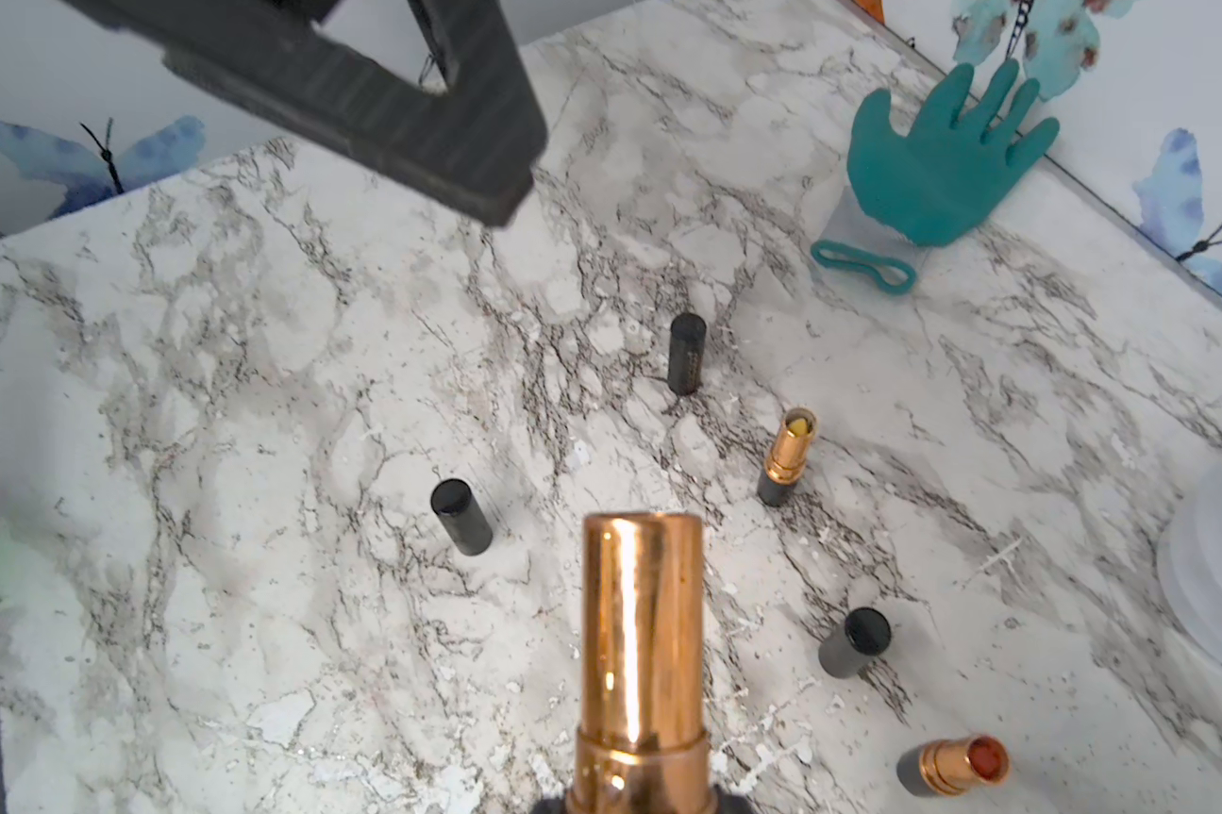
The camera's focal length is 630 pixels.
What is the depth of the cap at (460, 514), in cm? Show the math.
Real size ~ 4.2 cm
Opposite edges: (440, 482), (484, 550)
Apparent size = sqrt((484 - 440)**2 + (550 - 482)**2) = 81 px
Distance = focal length * real size / apparent size = 630 * 4.2 / 81 = 32.7 cm
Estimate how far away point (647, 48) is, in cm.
52.3
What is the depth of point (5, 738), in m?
0.296
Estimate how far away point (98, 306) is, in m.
0.411
